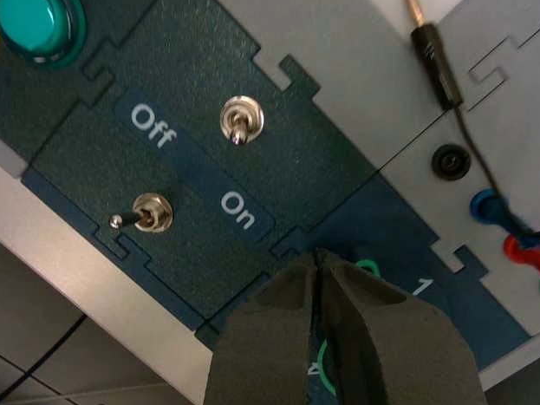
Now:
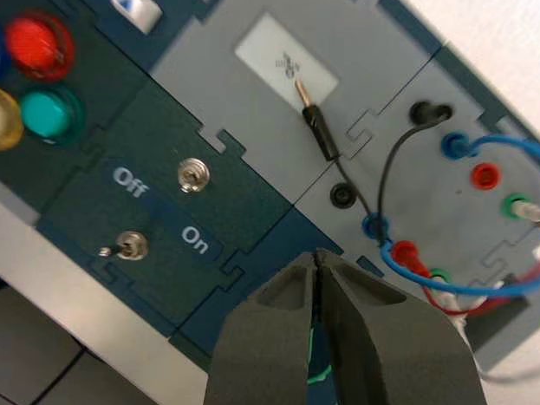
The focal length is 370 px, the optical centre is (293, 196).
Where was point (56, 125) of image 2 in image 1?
[48, 35]
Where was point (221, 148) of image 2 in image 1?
[284, 84]
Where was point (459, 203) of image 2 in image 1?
out of view
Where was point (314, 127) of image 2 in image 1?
[428, 59]
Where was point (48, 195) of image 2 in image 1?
[38, 137]
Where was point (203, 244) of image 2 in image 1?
[248, 217]
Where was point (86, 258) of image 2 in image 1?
[91, 226]
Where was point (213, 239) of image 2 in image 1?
[263, 211]
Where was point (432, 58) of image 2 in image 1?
out of view
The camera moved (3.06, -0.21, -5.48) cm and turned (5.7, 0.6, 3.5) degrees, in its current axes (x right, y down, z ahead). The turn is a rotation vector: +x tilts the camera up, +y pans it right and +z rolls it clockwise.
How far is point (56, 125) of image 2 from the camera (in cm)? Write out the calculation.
In image 1: (48, 35)
Lens distortion: small
With the camera's turn undone = (48, 35) rotated by (-5.7, -0.6, -3.5) degrees = (43, 91)
Shift in y = 91 − 125 = -34 px
Pixels from centre = 91 − 196 = -105 px
Depth = (focal length × move down − pixels from centre × move ahead) / shift = (370 × (-0.21) − (-105) × (-5.48)) / (-34) = (-77.7 − 575.4) / (-34) = -653.1 / (-34) = 19.2 cm
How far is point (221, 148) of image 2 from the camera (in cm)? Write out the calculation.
In image 1: (284, 84)
Lens distortion: small
With the camera's turn undone = (284, 84) rotated by (-5.7, -0.6, -3.5) degrees = (275, 124)
Shift in x = 275 − 221 = 54 px
Pixels from centre = 275 − 293 = -18 px
Depth = (focal length × move right − pixels from centre × move ahead) / shift = (370 × 3.06 − (-18) × (-5.48)) / 54 = (1132.2 − 98.64) / 54 = 1033.56 / 54 = 19.1 cm
